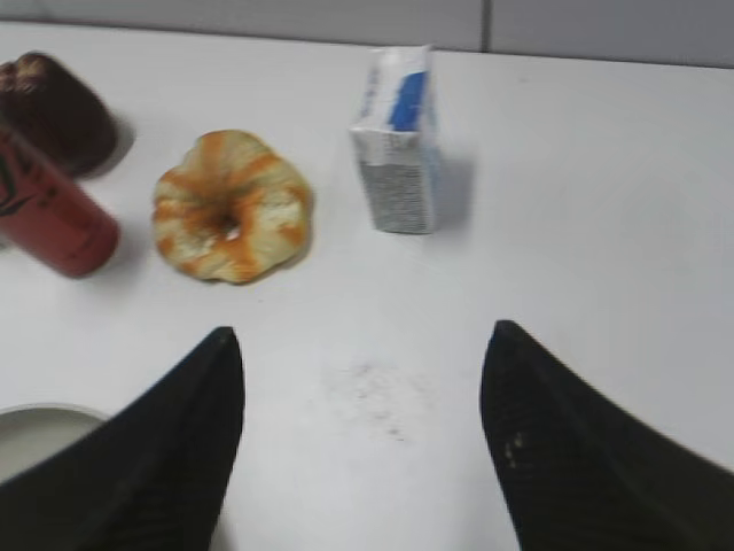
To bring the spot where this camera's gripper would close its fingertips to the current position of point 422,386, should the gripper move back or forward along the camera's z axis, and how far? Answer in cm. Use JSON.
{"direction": "forward", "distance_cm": 19.7}

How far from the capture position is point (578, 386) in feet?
0.30

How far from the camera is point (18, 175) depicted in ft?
0.97

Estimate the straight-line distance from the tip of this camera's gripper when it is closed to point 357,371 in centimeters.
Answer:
21.0

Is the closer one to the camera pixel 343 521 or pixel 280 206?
pixel 343 521

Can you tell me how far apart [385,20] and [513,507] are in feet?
1.26

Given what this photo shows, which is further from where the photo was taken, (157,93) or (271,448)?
(157,93)

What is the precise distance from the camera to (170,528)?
0.08 metres

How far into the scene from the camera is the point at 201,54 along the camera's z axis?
0.46 meters

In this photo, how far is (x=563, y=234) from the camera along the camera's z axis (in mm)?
346

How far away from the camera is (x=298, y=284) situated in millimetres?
357

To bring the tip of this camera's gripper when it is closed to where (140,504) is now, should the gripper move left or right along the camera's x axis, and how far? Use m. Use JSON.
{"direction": "left", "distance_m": 0.026}

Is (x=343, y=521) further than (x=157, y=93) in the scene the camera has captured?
No

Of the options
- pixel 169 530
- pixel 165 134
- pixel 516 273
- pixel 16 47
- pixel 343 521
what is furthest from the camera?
pixel 16 47

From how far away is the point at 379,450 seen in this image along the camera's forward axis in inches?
12.06

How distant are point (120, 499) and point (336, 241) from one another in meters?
0.31

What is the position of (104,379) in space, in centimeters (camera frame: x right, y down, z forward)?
(-16.2, 7.7, 34.8)

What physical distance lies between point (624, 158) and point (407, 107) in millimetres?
166

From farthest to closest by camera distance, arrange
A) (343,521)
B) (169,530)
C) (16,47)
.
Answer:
(16,47), (343,521), (169,530)

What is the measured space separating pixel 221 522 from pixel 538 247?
23.8 cm

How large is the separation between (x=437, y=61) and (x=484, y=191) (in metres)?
0.12

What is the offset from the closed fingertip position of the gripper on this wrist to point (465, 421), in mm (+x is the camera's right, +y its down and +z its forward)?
(53, 65, 185)

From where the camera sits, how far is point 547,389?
9.1 centimetres

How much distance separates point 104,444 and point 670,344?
0.31 metres

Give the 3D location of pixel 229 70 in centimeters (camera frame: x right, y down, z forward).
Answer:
(-11.1, -14.6, 44.9)

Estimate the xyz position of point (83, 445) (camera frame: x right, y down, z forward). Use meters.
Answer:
(-0.038, 0.026, 0.076)

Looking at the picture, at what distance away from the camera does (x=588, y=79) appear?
1.291 ft
